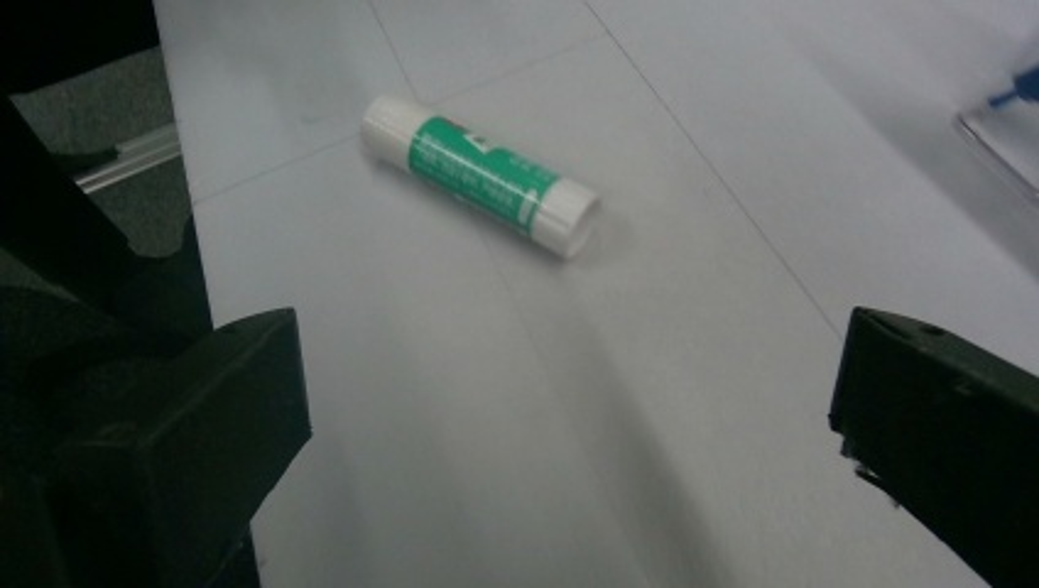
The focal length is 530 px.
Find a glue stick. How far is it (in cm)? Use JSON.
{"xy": [496, 180], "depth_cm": 18.6}
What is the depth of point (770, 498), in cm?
15.8
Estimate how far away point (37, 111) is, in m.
1.11
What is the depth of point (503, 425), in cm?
17.6
